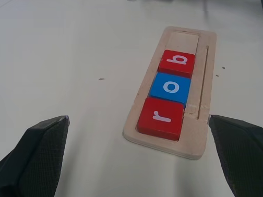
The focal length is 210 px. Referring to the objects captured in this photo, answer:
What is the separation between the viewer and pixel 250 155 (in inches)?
2.89

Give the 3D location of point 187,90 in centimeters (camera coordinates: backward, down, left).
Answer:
(-18.3, -0.6, -4.9)

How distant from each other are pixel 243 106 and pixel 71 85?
0.164 metres

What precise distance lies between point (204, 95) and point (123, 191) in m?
0.112

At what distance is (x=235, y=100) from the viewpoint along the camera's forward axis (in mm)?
192

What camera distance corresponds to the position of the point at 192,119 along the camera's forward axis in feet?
0.559

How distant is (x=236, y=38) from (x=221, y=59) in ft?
0.164

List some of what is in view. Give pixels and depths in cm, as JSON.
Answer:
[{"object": "wooden tray", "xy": [205, 134], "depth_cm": 16.3}]

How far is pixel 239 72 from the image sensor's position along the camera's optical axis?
0.219m

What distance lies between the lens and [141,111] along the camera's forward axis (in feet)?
0.545

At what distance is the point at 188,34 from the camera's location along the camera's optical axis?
10.39 inches

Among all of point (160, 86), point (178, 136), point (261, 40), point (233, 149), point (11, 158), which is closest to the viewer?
point (11, 158)

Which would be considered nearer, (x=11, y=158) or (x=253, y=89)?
(x=11, y=158)

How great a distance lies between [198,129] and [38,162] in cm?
13.0

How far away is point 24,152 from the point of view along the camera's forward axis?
0.210 ft

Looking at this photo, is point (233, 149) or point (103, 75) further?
point (103, 75)

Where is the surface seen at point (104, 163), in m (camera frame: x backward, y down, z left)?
(-0.151, 0.048, 0.020)

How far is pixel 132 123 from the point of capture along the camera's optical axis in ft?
0.553
